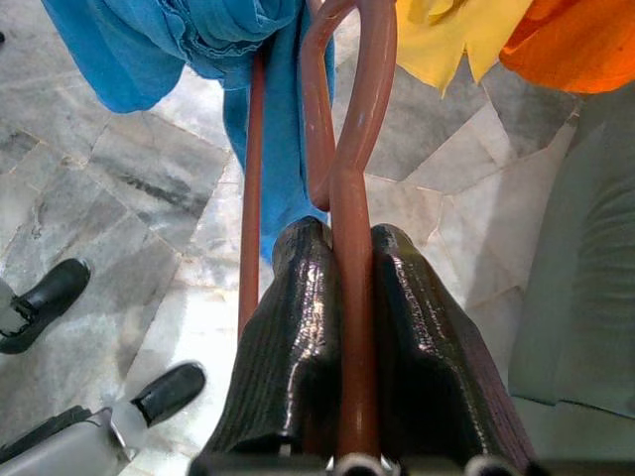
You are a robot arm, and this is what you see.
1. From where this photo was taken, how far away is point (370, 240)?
8.2 cm
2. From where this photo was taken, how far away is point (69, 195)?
75.6 cm
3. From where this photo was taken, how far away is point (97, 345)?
69.7 cm
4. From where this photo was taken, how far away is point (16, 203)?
74.2 cm
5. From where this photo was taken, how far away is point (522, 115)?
93.2 cm
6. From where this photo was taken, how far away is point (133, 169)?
78.2 cm
